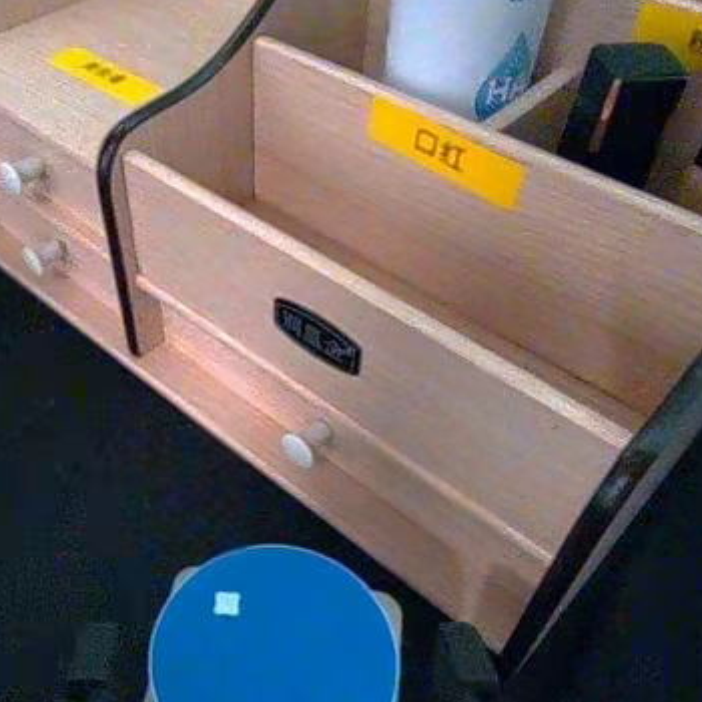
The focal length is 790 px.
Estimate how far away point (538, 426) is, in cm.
17.3
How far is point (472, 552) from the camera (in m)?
0.225
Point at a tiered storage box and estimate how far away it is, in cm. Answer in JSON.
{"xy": [448, 299], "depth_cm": 25.0}
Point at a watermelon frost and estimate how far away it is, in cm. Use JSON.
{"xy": [271, 668], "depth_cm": 16.5}
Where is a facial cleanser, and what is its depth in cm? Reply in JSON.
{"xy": [478, 7], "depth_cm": 20.6}
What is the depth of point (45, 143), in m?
0.264
